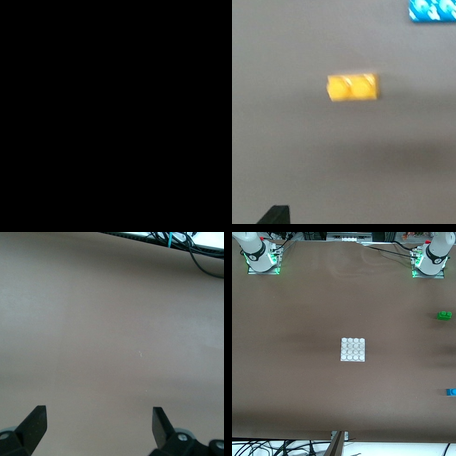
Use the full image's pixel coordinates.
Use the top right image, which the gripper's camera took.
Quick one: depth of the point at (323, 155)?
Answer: About 52.2 centimetres.
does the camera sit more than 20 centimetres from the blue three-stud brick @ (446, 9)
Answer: yes
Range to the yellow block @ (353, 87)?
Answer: 44.5 centimetres, roughly.
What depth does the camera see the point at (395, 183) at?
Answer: It's roughly 50.6 centimetres from the lens.
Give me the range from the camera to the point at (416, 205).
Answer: The depth is 50.5 centimetres.
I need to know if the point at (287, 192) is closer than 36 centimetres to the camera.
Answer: no
